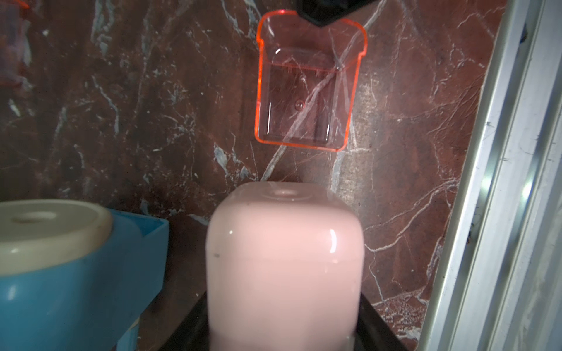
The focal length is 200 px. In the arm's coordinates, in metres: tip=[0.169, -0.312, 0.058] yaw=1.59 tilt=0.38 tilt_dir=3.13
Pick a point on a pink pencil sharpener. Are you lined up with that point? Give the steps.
Pink pencil sharpener: at (284, 267)
Going straight down, the gripper lands at: (280, 241)
Error right in the image ~ 0.001 m
Error up in the image ~ 0.026 m (measured parallel to the ground, though from here the point appears below the landing spot)
Image right, in the arm's axes = (cos(yaw), sin(yaw)) = (cos(1.59), sin(1.59)) = (-0.019, 1.000)
Image up, in the arm's axes = (-sin(yaw), cos(yaw)) = (-1.000, -0.019)
Move = error right * image right + error up * image up = 0.001 * (-0.019, 1.000) + 0.026 * (-1.000, -0.019) = (-0.026, 0.001) m
New position = tip + move = (0.169, -0.312) + (-0.026, 0.001) = (0.143, -0.311) m
Distance to move = sqrt((-0.026)**2 + 0.001**2) = 0.026 m
Lined up (within 0.02 m)? 0.026 >= 0.02, so no
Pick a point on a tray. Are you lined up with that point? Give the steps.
Tray: at (307, 91)
Going straight down, the gripper lands at: (280, 241)
Error right in the image ~ 0.019 m
Error up in the image ~ 0.098 m
Image right, in the arm's axes = (cos(yaw), sin(yaw)) = (cos(1.59), sin(1.59)) = (-0.019, 1.000)
Image up, in the arm's axes = (-sin(yaw), cos(yaw)) = (-1.000, -0.019)
Move = error right * image right + error up * image up = 0.019 * (-0.019, 1.000) + 0.098 * (-1.000, -0.019) = (-0.098, 0.017) m
New position = tip + move = (0.169, -0.312) + (-0.098, 0.017) = (0.071, -0.295) m
Distance to move = sqrt((-0.098)**2 + 0.017**2) = 0.099 m
Lined up (within 0.02 m)? 0.099 >= 0.02, so no
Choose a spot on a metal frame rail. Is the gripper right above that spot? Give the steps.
Metal frame rail: at (501, 212)
Going straight down, the gripper lands at: (280, 241)
Error right in the image ~ 0.161 m
Error up in the image ~ 0.019 m
Image right, in the arm's axes = (cos(yaw), sin(yaw)) = (cos(1.59), sin(1.59)) = (-0.019, 1.000)
Image up, in the arm's axes = (-sin(yaw), cos(yaw)) = (-1.000, -0.019)
Move = error right * image right + error up * image up = 0.161 * (-0.019, 1.000) + 0.019 * (-1.000, -0.019) = (-0.022, 0.161) m
New position = tip + move = (0.169, -0.312) + (-0.022, 0.161) = (0.147, -0.151) m
Distance to move = sqrt((-0.022)**2 + 0.161**2) = 0.162 m
Lined up (within 0.02 m)? 0.162 >= 0.02, so no
